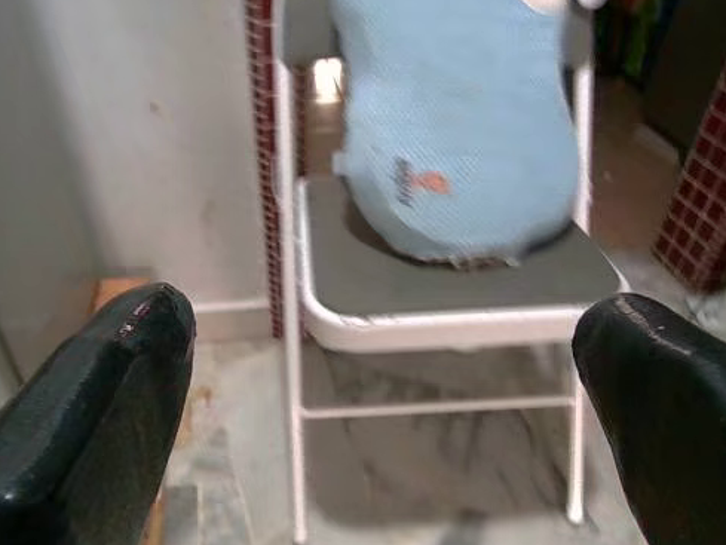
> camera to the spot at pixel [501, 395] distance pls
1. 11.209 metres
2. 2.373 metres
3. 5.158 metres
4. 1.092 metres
4. 1.092 metres
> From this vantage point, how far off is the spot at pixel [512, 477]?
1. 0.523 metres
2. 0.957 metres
2. 0.957 metres
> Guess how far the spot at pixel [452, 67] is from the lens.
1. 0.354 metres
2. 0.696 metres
2. 0.696 metres
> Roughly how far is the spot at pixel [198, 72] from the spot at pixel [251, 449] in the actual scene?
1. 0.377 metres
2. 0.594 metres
2. 0.594 metres
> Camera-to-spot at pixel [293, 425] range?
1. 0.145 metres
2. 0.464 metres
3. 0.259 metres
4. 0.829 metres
4. 0.829 metres
